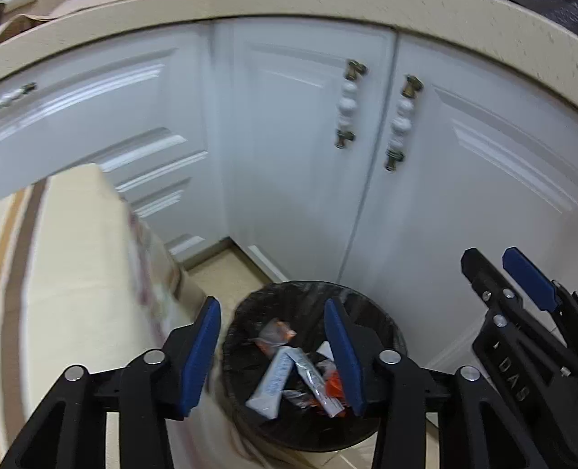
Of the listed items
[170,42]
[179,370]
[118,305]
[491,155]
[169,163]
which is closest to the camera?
[179,370]

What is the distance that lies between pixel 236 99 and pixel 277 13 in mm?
220

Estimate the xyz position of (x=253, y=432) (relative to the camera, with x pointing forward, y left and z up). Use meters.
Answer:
(0.297, 0.043, -0.259)

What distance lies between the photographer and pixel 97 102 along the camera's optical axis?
1.264 ft

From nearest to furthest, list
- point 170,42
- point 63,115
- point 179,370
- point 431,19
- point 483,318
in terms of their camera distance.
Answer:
point 179,370
point 431,19
point 483,318
point 63,115
point 170,42

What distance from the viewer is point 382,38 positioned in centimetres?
25.0

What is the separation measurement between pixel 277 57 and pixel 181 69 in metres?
0.225

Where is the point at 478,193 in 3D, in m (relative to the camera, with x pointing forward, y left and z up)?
(0.261, -0.215, 0.046)

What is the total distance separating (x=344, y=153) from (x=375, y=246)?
153 mm

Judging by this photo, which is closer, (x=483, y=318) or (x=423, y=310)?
(x=483, y=318)

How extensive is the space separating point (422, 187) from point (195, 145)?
1.672 ft

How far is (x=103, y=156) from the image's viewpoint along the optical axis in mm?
460

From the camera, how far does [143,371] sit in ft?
0.215

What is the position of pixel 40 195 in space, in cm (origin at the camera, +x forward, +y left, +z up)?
(23.3, 29.4, 4.7)

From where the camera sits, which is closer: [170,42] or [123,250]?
[123,250]

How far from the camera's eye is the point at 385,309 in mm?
469

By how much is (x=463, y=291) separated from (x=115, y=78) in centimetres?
67.2

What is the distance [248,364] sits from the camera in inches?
15.38

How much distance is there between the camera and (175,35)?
1.345 feet

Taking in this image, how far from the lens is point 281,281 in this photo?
0.713m

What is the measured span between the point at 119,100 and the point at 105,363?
0.492 metres

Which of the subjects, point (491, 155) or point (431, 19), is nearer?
point (431, 19)

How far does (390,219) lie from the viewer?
1.248ft
